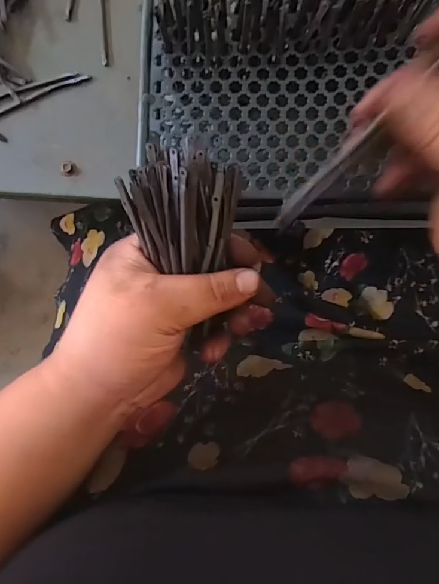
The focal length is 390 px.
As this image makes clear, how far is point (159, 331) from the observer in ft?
0.636

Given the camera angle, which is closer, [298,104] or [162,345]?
[162,345]

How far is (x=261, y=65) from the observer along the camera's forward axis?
0.249 metres

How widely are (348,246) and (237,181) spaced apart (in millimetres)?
230

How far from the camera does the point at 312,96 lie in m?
0.245

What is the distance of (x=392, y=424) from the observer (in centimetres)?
25.6

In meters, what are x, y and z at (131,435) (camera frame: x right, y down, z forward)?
(-0.062, 0.102, 0.274)

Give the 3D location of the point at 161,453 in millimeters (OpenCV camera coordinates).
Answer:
(-39, 108, 257)

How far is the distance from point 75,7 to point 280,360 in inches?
14.08

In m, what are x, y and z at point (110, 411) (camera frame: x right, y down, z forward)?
(-0.060, 0.067, 0.216)

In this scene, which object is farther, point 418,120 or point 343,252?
point 343,252

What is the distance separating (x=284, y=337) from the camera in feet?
1.148

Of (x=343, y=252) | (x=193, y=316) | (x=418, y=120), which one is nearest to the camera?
(x=418, y=120)

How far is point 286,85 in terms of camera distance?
247 mm

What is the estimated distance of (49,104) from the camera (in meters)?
0.351

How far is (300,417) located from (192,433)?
74 millimetres

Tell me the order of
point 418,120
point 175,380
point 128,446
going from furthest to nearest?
point 128,446, point 175,380, point 418,120

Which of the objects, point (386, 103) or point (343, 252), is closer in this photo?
point (386, 103)

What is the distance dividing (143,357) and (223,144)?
14.0 centimetres

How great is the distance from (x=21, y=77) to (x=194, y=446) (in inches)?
13.64

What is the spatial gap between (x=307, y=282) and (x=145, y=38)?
0.868ft

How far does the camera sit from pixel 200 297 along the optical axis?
198mm

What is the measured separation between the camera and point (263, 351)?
1.095 feet
